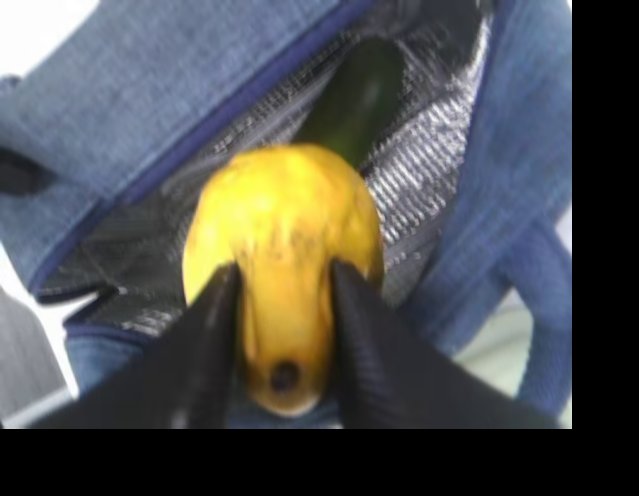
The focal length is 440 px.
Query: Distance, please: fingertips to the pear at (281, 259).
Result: ~0.02 m
